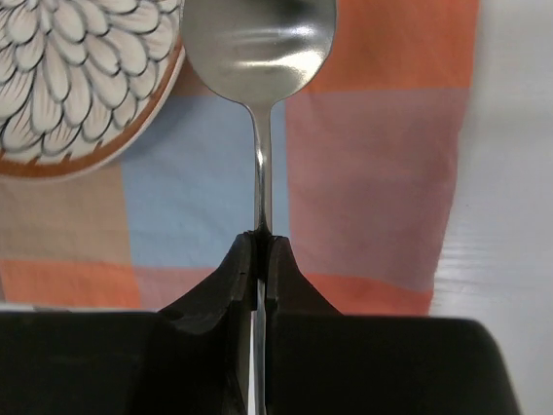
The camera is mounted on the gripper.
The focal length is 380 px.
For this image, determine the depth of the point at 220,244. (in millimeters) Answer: roughly 234 millimeters
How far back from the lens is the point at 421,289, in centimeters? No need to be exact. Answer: roughly 22 centimeters
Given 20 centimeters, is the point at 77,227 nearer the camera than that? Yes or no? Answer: no
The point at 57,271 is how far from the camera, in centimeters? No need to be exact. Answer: roughly 26 centimeters
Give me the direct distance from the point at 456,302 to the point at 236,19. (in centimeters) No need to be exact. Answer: roughly 20 centimeters
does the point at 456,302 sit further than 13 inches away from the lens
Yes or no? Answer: no
